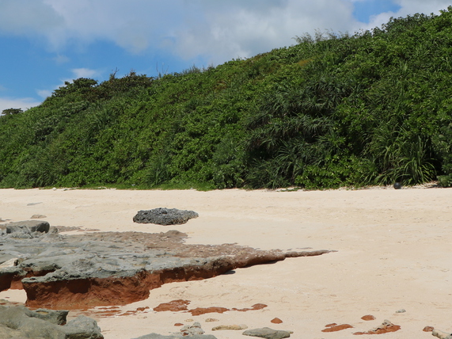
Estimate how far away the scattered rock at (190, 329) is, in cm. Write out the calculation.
Edge pixels: (179, 334), (204, 331)
Real span ≈ 18.4 cm
Span in the image = √((204 - 179)² + (334 - 331)²) = 25 px
Focal length ≈ 540 px
Depth = focal length × real span / span in the image = 540 × 18.4 / 25 = 397.4 cm
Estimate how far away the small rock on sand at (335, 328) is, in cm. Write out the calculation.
Edge pixels: (321, 331), (352, 326)
Real span ≈ 22.6 cm
Span in the image = √((352 - 321)² + (331 - 326)²) = 31 px
Depth = focal length × real span / span in the image = 540 × 22.6 / 31 = 393.7 cm
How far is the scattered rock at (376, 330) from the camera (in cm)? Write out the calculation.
Edge pixels: (353, 333), (399, 325)
Real span ≈ 33.1 cm
Span in the image = √((399 - 353)² + (333 - 325)²) = 47 px
Depth = focal length × real span / span in the image = 540 × 33.1 / 47 = 380.3 cm
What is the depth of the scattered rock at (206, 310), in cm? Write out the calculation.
Edge pixels: (189, 312), (228, 308)
Real span ≈ 32.6 cm
Span in the image = √((228 - 189)² + (312 - 308)²) = 39 px
Depth = focal length × real span / span in the image = 540 × 32.6 / 39 = 451.4 cm
